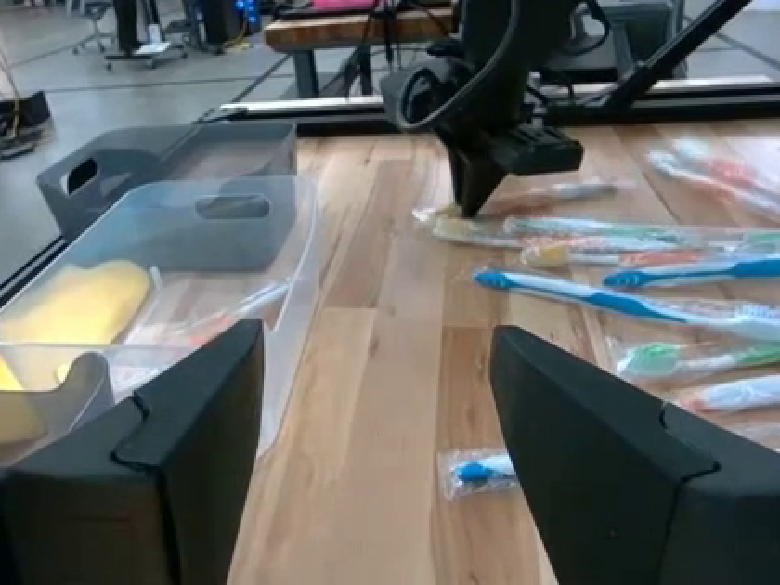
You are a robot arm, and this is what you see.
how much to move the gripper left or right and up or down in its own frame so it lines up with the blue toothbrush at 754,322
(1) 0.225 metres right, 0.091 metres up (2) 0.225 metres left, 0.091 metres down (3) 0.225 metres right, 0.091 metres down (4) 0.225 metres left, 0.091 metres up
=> (3) 0.225 metres right, 0.091 metres down
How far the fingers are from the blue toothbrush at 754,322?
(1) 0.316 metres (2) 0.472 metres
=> (1) 0.316 metres
